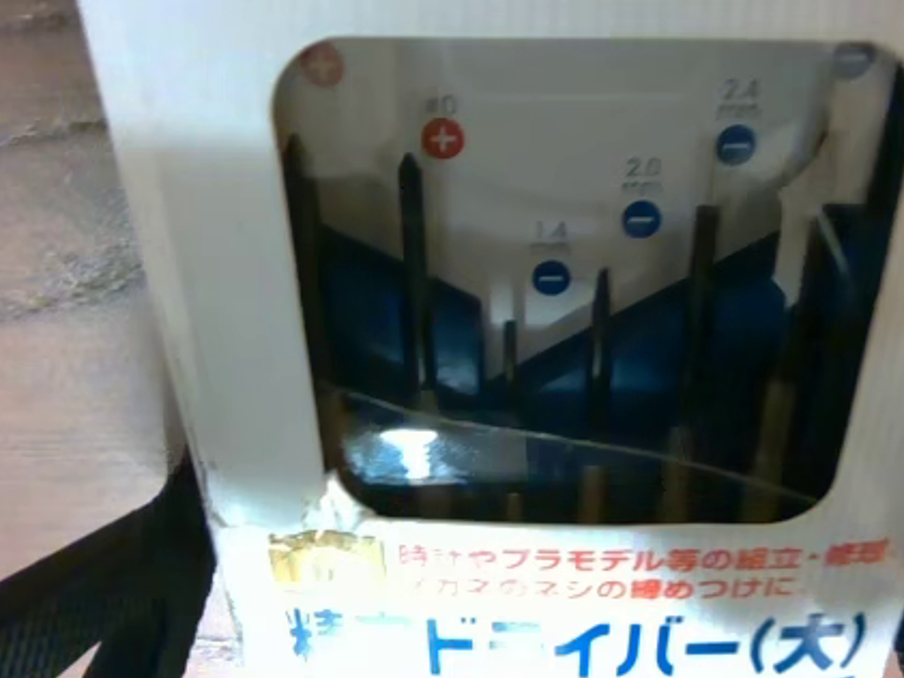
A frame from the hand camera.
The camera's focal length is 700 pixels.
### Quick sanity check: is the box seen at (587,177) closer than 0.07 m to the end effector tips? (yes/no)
Yes

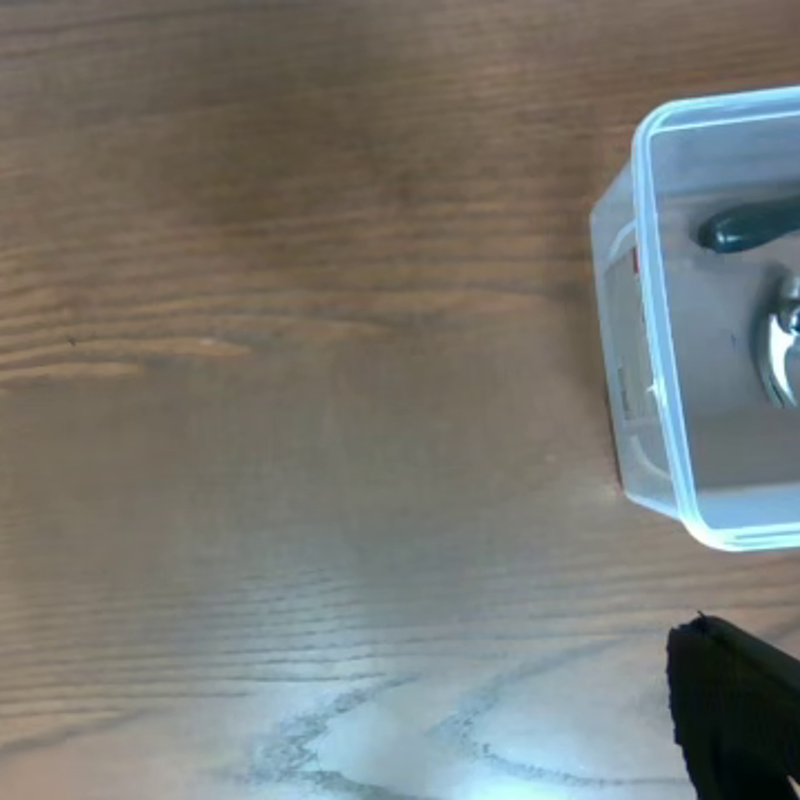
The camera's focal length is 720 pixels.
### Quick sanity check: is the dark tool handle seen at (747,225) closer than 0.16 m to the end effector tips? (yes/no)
No

